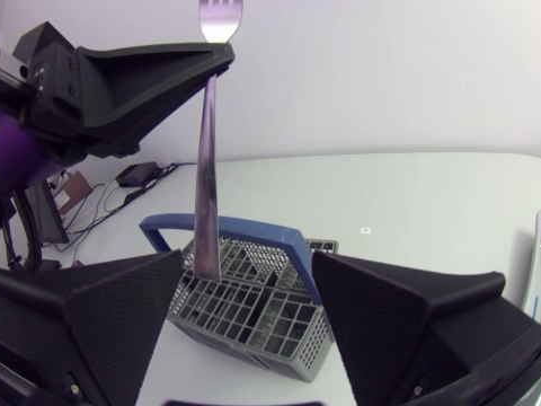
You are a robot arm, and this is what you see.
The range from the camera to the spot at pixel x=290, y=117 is 26.4 inches.
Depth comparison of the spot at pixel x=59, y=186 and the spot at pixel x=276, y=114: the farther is the spot at pixel x=59, y=186.
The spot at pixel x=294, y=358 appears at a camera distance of 7.6 inches.
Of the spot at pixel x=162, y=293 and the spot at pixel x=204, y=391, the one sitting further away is the spot at pixel x=204, y=391.
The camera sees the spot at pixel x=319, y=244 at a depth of 11.5 inches.
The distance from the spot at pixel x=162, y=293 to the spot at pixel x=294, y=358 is 6.4 inches.
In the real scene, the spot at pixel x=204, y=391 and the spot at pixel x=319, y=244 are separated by 10.5 inches, point to point.
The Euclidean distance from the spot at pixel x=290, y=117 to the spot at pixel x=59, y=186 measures 47.5 inches.
